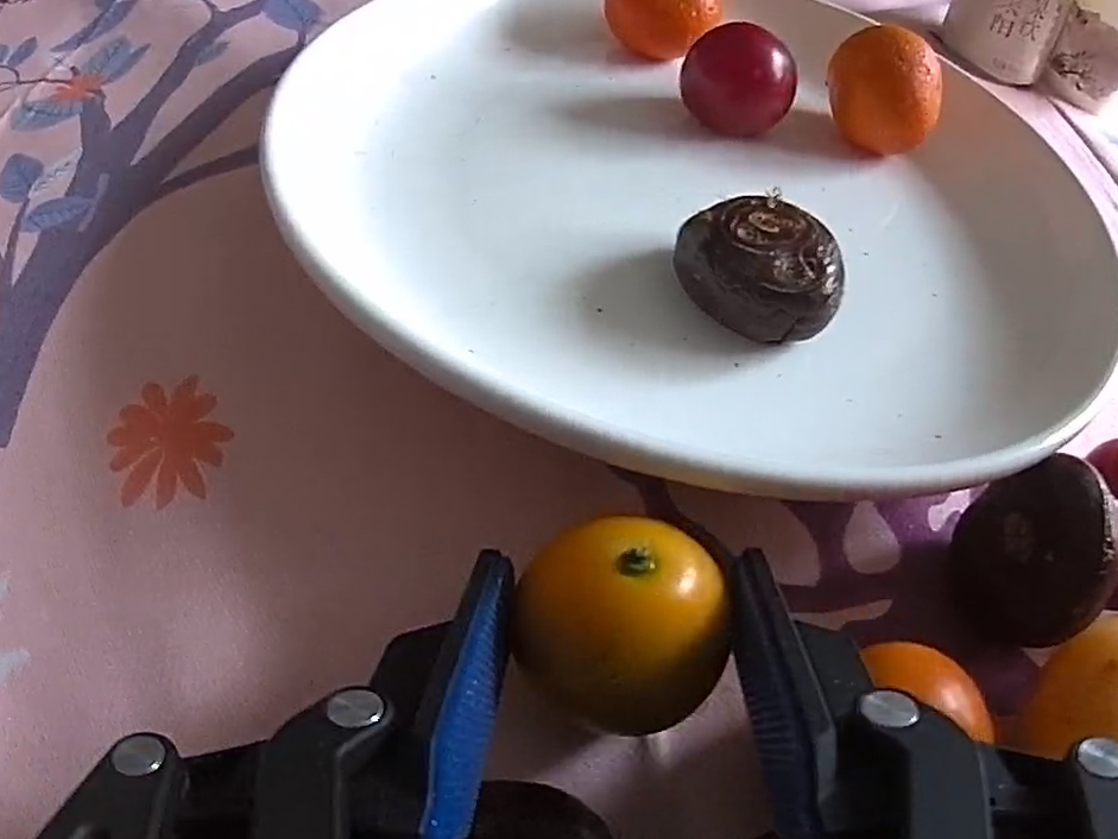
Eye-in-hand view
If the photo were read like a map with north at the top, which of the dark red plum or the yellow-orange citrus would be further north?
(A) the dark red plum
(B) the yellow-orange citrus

(A)

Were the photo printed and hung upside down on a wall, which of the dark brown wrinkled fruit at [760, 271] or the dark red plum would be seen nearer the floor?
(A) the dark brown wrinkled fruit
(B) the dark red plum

(B)

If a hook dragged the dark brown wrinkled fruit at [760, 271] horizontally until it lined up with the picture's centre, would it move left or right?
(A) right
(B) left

(B)

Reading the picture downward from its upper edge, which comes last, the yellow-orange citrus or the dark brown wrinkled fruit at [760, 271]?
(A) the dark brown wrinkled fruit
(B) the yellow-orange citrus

(B)

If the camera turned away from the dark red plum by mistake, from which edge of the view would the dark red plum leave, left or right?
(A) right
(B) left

(A)

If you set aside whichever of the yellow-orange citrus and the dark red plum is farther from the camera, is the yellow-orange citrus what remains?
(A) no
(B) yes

(B)

